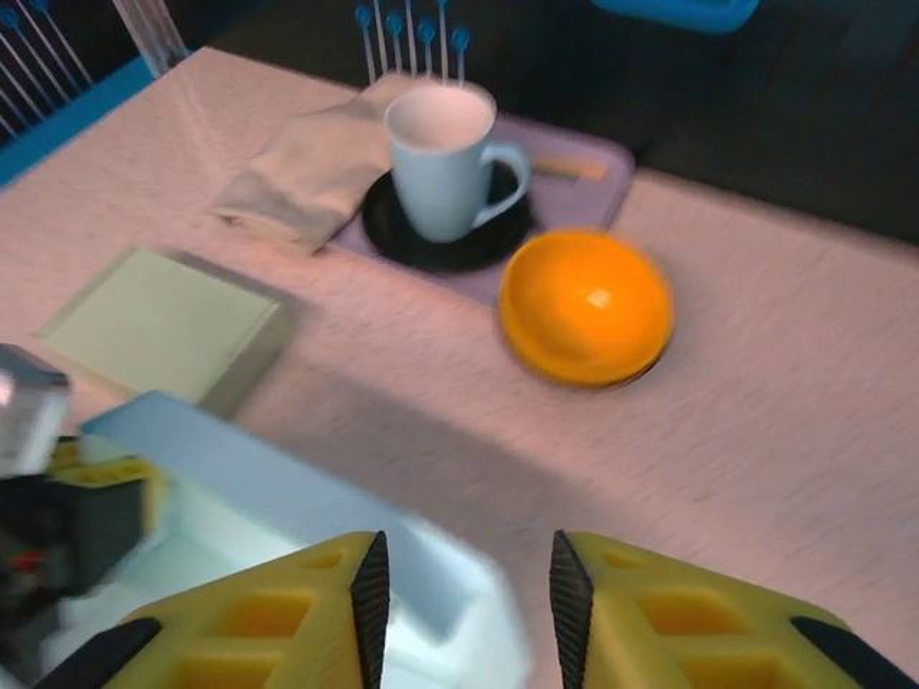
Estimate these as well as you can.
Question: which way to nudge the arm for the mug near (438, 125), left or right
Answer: left

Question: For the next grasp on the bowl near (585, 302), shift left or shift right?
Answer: right

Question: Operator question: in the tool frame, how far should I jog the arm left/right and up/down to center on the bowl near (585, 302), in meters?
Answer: right: 0.08, then down: 0.07

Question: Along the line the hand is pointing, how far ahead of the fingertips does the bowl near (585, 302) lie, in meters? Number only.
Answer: 0.31

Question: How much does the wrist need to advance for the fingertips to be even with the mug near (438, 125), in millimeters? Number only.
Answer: 407

